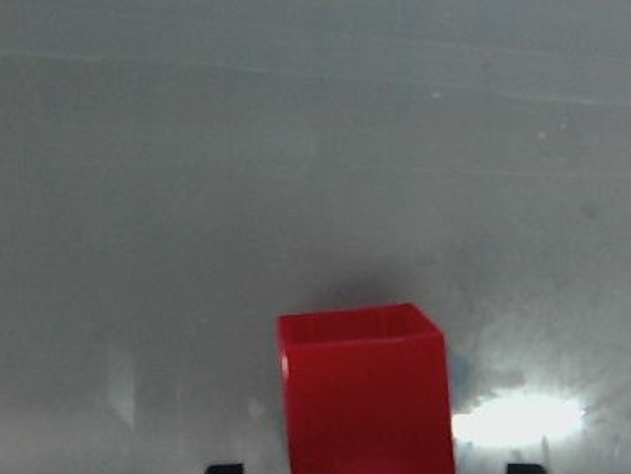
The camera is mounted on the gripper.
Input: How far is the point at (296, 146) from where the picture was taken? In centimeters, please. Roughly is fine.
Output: 18 cm.
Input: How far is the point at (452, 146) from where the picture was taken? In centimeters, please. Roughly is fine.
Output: 18 cm.
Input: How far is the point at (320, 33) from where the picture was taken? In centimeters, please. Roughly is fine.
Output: 18 cm.
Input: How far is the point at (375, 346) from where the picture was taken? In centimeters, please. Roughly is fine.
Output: 15 cm.
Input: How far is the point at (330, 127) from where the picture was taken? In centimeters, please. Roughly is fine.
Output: 18 cm.
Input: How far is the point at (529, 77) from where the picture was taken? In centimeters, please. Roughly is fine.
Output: 18 cm.
